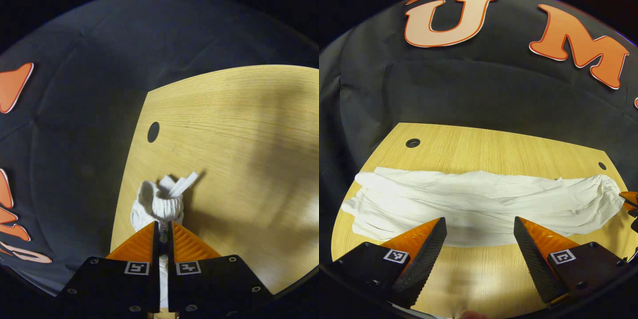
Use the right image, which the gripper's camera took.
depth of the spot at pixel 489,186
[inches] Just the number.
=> 15.1
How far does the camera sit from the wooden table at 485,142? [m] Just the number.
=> 0.530
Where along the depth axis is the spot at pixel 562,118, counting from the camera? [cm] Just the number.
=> 46.7
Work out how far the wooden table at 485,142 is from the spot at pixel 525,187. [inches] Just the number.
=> 9.7
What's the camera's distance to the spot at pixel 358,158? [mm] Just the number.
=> 537
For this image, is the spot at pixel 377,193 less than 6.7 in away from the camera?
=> no
